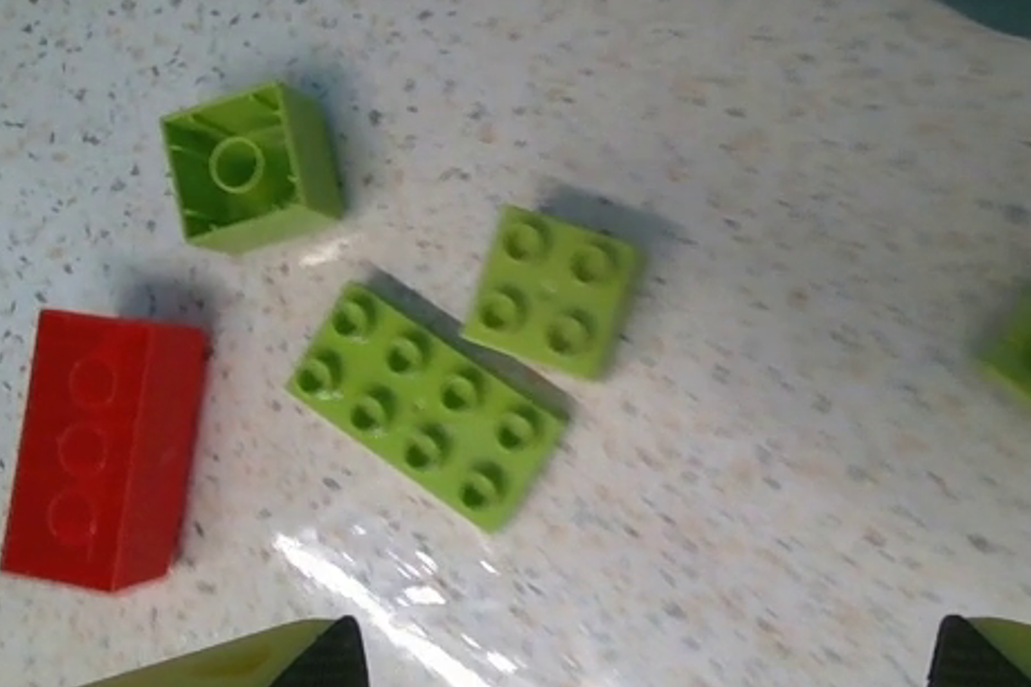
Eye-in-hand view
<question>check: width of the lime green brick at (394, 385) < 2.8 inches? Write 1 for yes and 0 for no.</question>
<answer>1</answer>
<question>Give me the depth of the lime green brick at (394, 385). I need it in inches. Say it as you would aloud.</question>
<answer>eight inches</answer>
